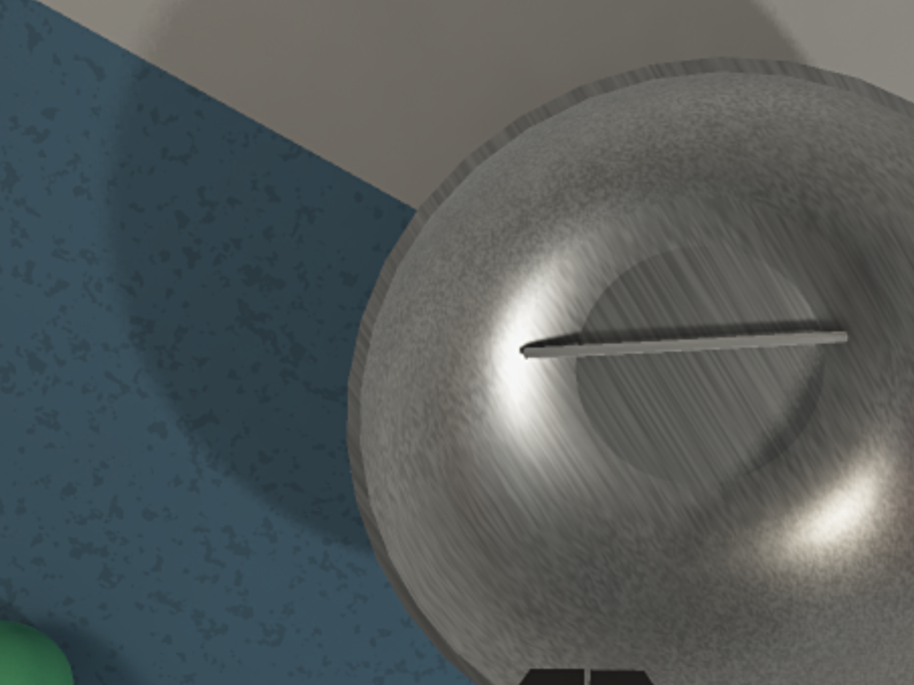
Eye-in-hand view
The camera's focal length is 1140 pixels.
left/right shift for the bowl located at [733, 469] (inches): right 1.5
gripper move toward the point at [391, 257] (inches): left 1.7, up 0.8, forward 4.6
gripper advance to level with the bowl located at [733, 469] (inches): 6.4
